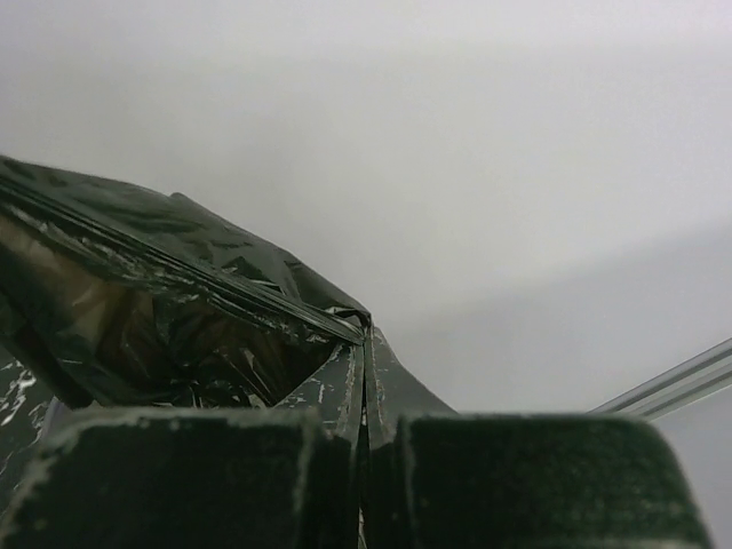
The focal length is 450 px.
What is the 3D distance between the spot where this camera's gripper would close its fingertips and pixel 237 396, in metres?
0.052

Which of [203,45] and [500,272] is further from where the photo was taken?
[500,272]

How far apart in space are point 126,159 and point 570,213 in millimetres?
462

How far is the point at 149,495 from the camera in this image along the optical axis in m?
0.031

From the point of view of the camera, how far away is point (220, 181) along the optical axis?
469 mm

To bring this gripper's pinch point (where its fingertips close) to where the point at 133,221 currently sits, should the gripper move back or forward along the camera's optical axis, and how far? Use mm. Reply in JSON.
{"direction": "back", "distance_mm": 21}

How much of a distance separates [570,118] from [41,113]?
1.688 feet

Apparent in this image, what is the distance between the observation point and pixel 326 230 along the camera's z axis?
48.9cm

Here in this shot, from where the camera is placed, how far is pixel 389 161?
0.437 meters

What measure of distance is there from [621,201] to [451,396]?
0.429 metres

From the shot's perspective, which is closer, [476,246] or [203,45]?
[203,45]

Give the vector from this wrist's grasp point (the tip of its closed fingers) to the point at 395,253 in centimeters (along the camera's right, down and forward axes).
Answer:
(2.9, -4.8, 34.7)

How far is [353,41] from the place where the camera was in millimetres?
381

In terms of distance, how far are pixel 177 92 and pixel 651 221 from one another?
18.79 inches

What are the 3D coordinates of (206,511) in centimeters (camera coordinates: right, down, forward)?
(-1.2, 1.8, 3.4)

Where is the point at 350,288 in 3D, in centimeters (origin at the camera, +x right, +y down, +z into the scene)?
(-2.4, 1.1, 53.7)

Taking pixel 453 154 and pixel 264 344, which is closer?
pixel 264 344

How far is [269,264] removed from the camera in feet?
0.465

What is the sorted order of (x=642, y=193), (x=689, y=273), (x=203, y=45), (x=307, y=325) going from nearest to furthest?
(x=307, y=325) → (x=203, y=45) → (x=642, y=193) → (x=689, y=273)

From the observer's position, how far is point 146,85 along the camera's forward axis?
41.7cm

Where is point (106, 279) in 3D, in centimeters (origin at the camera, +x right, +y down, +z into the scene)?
(-7.5, 0.0, 12.7)

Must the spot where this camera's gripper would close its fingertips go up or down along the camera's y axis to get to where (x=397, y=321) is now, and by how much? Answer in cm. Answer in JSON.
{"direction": "down", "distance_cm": 3.4}

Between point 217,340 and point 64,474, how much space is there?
11.2 centimetres

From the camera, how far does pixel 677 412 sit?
535mm

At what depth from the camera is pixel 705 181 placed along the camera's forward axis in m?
0.414

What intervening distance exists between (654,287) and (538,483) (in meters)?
0.545

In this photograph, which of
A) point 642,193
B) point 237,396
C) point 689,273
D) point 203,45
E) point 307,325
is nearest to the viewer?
point 307,325
